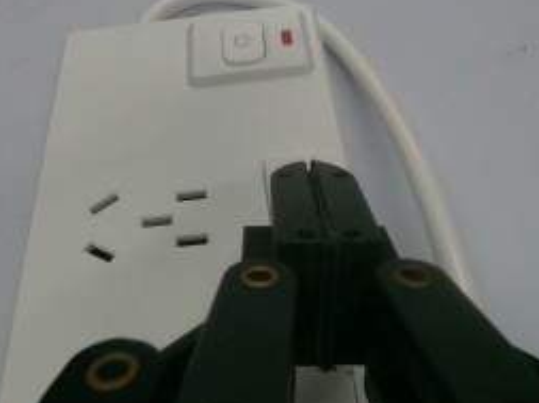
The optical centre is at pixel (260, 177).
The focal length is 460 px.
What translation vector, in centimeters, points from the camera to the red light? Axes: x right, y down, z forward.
0.9, -4.4, 14.6
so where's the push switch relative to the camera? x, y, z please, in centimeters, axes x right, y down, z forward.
-0.6, -4.0, 14.4
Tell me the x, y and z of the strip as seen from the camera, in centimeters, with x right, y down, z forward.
-3.8, -0.6, 13.1
